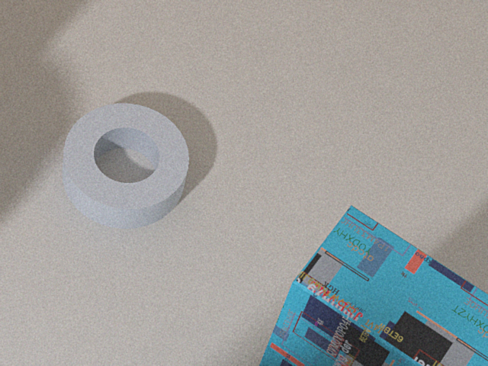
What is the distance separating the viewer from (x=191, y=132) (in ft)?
2.264

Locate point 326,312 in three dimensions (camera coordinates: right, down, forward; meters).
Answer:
(0.028, 0.044, 0.459)

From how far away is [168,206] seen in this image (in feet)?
2.151

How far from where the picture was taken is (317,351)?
0.482 metres

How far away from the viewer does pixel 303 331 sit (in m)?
0.478

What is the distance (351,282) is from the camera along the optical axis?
461mm

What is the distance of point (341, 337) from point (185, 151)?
0.217 meters

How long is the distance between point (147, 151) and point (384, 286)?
23.8cm

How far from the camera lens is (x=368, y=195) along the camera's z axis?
68.7 centimetres

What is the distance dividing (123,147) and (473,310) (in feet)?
0.866

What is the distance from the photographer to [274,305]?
64.6cm

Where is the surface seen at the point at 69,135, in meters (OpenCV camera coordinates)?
(-0.085, -0.023, 0.655)

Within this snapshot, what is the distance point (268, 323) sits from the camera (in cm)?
64.0

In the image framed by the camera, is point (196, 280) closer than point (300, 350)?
No

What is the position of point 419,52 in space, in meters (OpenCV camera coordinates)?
(0.097, -0.071, 0.740)

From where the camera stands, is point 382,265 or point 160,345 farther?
point 160,345

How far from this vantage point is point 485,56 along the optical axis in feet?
2.449

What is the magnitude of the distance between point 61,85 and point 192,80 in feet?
0.225

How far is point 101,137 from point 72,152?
1.8 cm

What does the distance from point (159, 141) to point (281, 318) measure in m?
0.201
